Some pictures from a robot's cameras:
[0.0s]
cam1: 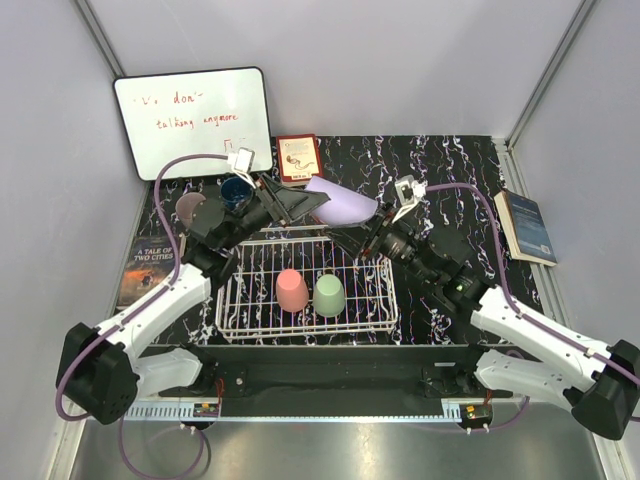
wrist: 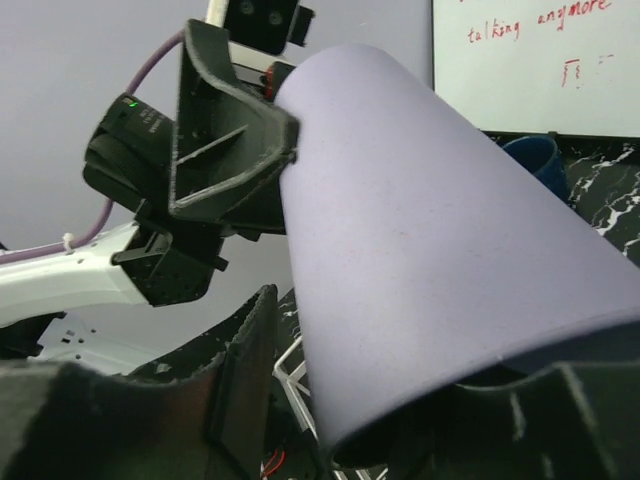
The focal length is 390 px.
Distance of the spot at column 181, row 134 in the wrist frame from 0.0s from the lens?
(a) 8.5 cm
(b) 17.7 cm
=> b
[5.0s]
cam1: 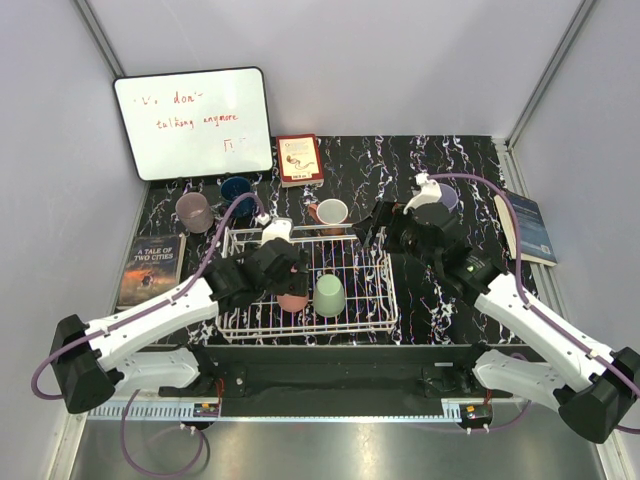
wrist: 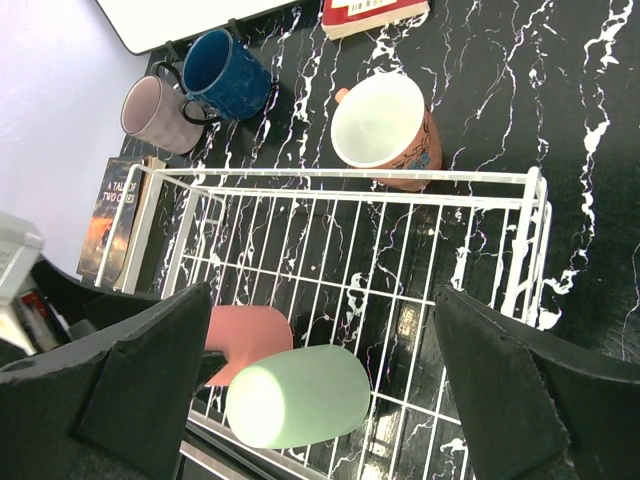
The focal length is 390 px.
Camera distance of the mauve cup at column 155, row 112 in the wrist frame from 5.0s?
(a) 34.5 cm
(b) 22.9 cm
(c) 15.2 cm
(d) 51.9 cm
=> d
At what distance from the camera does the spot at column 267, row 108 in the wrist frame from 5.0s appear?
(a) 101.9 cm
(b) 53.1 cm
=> b
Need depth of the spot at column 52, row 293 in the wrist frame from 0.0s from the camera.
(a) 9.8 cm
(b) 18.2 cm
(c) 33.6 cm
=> c
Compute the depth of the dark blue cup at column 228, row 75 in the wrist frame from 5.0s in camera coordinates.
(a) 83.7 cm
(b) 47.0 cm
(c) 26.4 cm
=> b
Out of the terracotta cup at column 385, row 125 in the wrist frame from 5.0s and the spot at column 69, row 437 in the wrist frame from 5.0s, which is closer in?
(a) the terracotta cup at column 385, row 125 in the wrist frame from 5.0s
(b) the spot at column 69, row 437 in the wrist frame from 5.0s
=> b
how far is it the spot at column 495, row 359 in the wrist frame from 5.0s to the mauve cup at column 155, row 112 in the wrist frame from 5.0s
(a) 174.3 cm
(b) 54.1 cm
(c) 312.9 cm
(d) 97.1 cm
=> b
